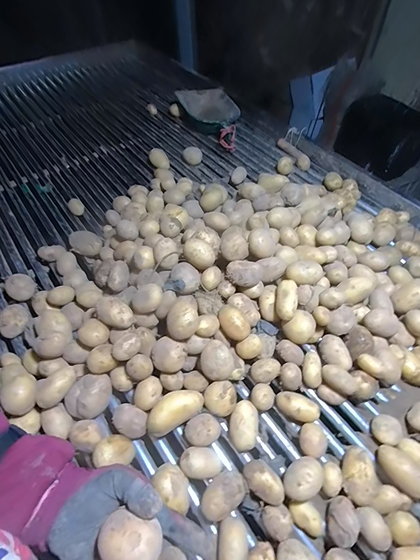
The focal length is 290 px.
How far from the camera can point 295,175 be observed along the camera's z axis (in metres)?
0.86

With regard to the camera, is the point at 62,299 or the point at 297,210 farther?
the point at 297,210

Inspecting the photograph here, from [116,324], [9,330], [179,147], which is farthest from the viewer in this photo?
[179,147]

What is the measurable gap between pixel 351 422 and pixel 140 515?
1.223 feet

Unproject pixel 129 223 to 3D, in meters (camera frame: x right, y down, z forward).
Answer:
(-0.162, -0.113, 0.583)

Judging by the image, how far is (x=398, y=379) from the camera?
0.50 meters

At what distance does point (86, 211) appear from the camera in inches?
29.85

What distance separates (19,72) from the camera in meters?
1.22

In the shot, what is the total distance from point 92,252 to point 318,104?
7.030ft

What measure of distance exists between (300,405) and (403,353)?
0.22 metres

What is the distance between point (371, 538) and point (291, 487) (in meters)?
0.11

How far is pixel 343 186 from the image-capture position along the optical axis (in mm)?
783

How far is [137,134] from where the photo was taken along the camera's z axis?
3.180 ft

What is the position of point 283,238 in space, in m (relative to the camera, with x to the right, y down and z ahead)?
(0.151, -0.085, 0.595)

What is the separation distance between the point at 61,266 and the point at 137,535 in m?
0.50

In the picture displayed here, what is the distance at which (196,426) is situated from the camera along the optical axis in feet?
1.41

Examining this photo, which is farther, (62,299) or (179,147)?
(179,147)

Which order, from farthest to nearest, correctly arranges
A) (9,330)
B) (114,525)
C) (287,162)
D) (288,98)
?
(288,98) > (287,162) > (9,330) > (114,525)

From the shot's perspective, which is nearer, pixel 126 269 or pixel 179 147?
pixel 126 269

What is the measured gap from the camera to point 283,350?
1.664ft

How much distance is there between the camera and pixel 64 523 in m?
0.29

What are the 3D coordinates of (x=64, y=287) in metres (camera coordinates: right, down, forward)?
(-0.277, 0.015, 0.551)

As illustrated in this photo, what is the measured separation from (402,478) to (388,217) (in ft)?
1.80
